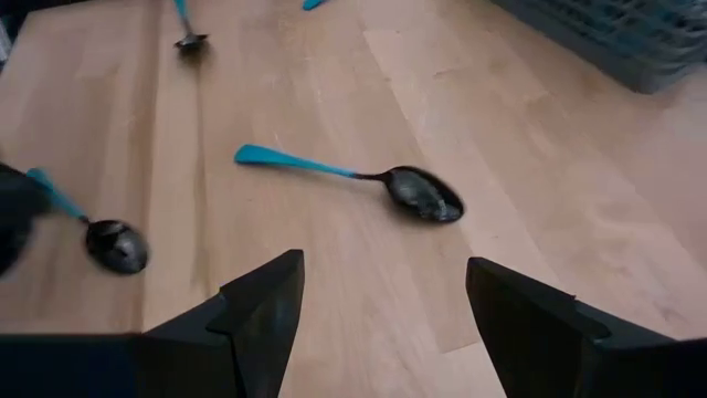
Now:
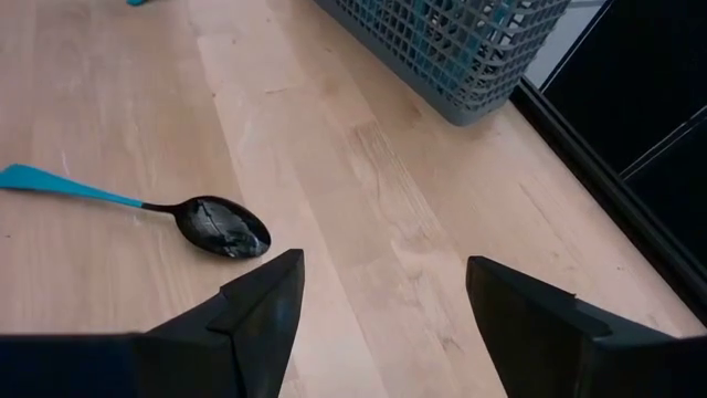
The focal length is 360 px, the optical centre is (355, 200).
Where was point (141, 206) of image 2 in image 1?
[349, 174]
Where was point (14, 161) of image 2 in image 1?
[244, 143]
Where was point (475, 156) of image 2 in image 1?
[671, 124]
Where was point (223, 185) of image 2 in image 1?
[411, 157]
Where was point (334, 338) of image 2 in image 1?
hidden
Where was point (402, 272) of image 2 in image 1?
[603, 240]
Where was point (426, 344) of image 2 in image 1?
[643, 313]
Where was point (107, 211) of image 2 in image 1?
[317, 180]
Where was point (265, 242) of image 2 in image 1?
[458, 209]
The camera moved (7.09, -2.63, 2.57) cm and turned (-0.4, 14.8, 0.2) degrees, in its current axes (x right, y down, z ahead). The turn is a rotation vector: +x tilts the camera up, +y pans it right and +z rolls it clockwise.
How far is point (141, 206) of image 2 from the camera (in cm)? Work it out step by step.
Same point in image 1: (349, 174)
Lens distortion: small
Corrected for the turn = (349, 174) rotated by (0.4, -14.8, -0.2) degrees = (253, 171)
Disparity in x = 253 - 141 = 112 px
Pixels from centre = 253 - 355 = -102 px
Depth = (focal length * move right - pixels from centre * move ahead) / disparity = (360 * 7.09 - (-102) * 2.57) / 112 = (2552.4 - (-262.14)) / 112 = 2814.54 / 112 = 25.1 cm
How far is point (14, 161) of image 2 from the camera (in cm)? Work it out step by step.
Same point in image 1: (244, 143)
Lens distortion: small
Corrected for the turn = (244, 143) rotated by (0.4, -14.8, -0.2) degrees = (130, 134)
Disparity in x = 130 - 14 = 116 px
Pixels from centre = 130 - 355 = -225 px
Depth = (focal length * move right - pixels from centre * move ahead) / disparity = (360 * 7.09 - (-225) * 2.57) / 116 = (2552.4 - (-578.25)) / 116 = 3130.65 / 116 = 27.0 cm
